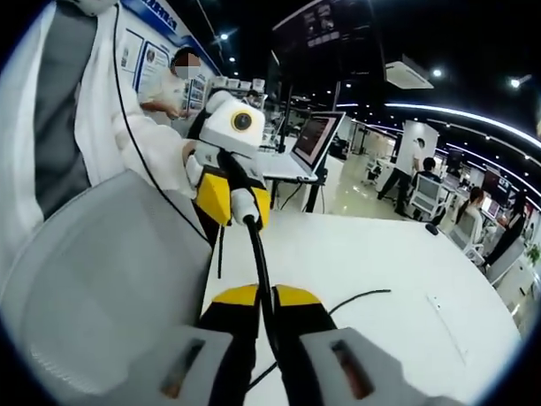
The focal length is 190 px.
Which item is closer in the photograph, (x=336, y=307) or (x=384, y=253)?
(x=336, y=307)

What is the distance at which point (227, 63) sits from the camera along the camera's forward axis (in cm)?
356.5

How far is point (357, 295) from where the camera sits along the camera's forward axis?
13.96 inches

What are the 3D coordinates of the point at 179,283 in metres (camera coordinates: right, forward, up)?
(-0.161, 0.277, -0.142)

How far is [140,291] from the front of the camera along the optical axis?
0.19 metres

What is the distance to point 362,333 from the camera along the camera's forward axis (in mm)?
263

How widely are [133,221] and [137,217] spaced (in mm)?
12

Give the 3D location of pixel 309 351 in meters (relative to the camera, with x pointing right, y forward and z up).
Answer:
(0.014, 0.049, -0.052)

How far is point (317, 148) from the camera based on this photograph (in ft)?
2.04

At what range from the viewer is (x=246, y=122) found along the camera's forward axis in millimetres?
206

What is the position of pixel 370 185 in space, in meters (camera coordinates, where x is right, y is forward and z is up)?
(2.399, 3.974, 0.418)

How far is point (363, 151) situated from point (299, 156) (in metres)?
5.21

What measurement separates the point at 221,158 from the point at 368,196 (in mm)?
3767

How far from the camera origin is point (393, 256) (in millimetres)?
507

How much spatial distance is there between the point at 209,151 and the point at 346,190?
362.2cm

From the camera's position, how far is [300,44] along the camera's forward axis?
54.8 cm

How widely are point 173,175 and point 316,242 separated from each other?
0.43 m

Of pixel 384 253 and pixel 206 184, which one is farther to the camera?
pixel 384 253

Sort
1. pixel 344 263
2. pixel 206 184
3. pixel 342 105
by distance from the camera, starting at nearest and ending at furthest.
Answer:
pixel 206 184
pixel 344 263
pixel 342 105

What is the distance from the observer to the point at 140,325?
160 mm

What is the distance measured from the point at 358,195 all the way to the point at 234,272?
3437mm

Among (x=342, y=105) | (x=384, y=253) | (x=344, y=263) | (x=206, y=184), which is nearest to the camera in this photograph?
(x=206, y=184)

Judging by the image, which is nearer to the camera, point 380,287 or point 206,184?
point 206,184
